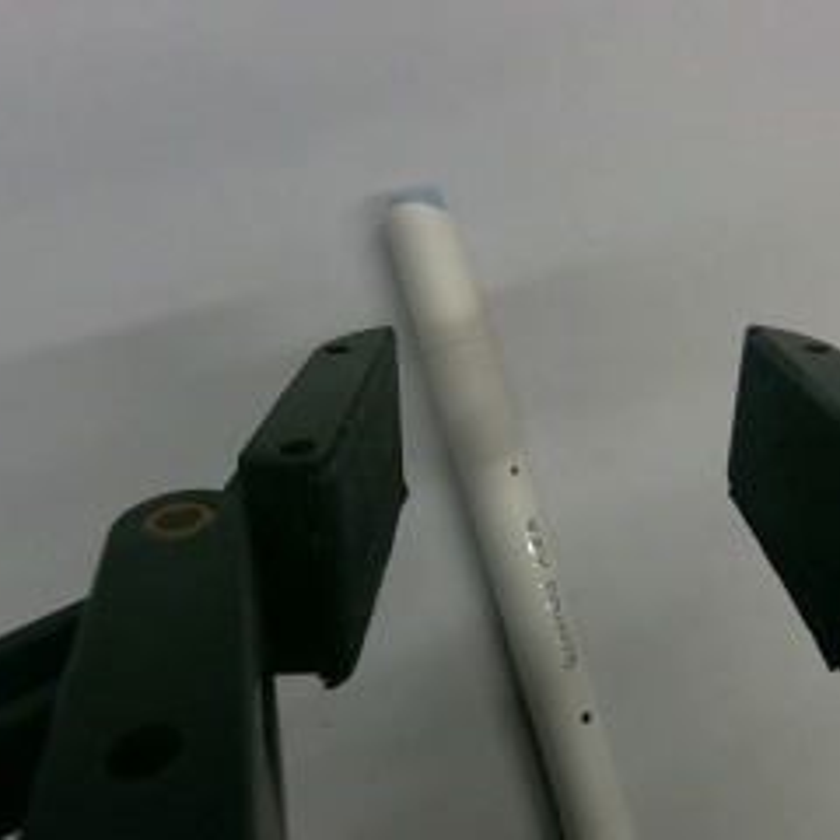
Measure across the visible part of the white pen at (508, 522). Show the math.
True span ≈ 1.3 cm
Opposite edges: (472, 533), (536, 514)
Span in the image = sqrt((536 - 472)^2 + (533 - 514)^2) = 67 px
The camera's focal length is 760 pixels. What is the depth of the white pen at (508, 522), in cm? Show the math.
Depth = focal length * true span / span in the image = 760 * 1.3 / 67 = 14.7 cm
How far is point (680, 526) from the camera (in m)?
0.157
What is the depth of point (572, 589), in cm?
15.2
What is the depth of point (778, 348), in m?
0.097
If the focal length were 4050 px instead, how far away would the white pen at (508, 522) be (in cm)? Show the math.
Depth = focal length * true span / span in the image = 4050 * 1.3 / 67 = 78.6 cm
